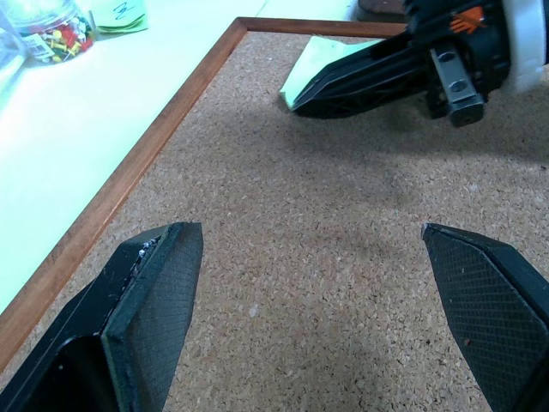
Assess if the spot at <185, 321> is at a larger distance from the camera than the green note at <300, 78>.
no
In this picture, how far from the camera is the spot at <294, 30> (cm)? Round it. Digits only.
27
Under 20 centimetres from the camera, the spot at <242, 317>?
yes
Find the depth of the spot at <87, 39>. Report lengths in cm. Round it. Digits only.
32
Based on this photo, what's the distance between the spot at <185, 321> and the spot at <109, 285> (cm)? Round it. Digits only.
3
